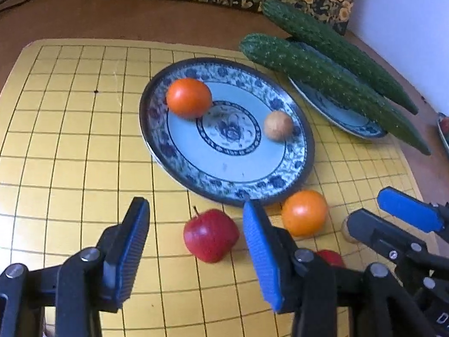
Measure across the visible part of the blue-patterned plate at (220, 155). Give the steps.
True span ≈ 14.6 cm
Edges: (146, 86), (305, 176)
Span in pixels = √((305 - 146)² + (176 - 86)²) = 183 px
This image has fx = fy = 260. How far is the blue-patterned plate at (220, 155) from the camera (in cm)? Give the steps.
Distance from the camera = focal length × true span / span in pixels = 260 × 14.6 / 183 = 20.7 cm
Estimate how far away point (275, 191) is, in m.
0.181
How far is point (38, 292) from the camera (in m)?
0.061
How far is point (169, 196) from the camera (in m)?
0.173
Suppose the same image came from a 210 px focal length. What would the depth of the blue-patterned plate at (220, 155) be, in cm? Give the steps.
Distance from the camera = focal length × true span / span in pixels = 210 × 14.6 / 183 = 16.8 cm
